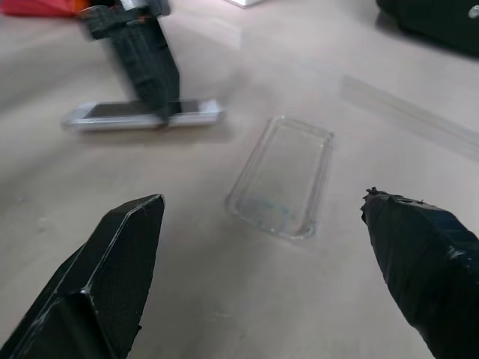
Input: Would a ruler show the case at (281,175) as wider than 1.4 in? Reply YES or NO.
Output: YES
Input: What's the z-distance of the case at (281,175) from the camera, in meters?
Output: 0.236
